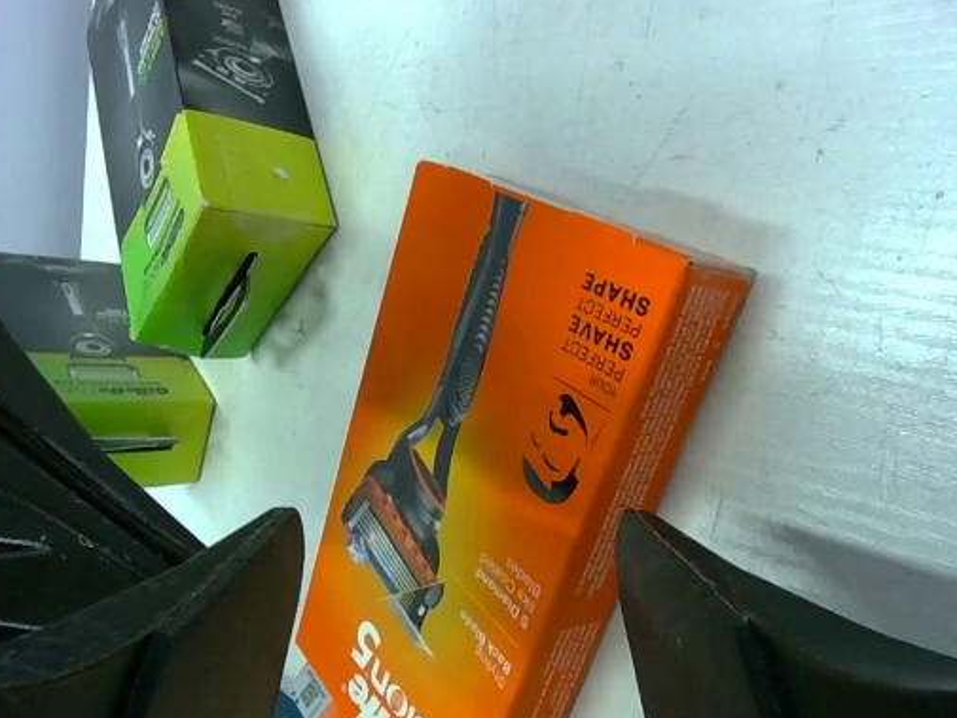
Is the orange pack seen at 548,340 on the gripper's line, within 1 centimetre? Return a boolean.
False

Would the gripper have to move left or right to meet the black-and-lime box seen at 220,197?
Left

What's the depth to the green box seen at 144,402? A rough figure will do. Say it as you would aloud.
Thirty-seven centimetres

